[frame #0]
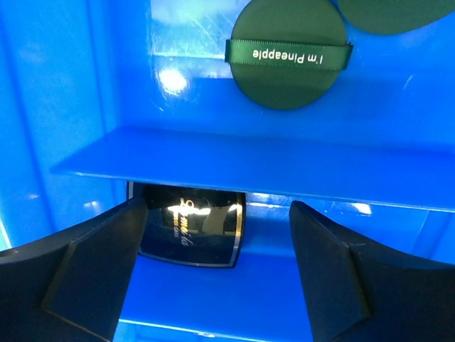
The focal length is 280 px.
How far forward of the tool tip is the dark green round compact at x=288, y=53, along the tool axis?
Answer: Approximately 1.5in.
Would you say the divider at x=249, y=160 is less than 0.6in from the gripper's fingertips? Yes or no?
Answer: No.
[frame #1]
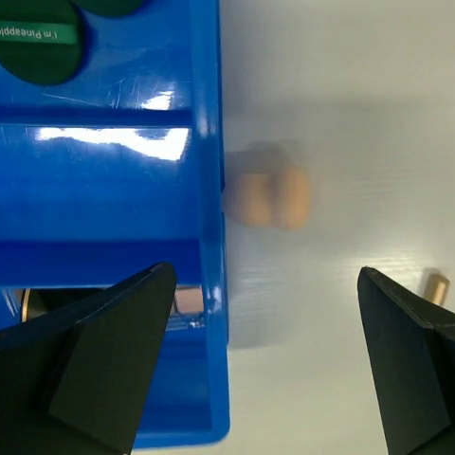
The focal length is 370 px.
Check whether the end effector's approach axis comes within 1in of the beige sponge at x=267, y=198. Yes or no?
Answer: No.
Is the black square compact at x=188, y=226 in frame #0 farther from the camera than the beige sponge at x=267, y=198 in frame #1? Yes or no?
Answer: No.
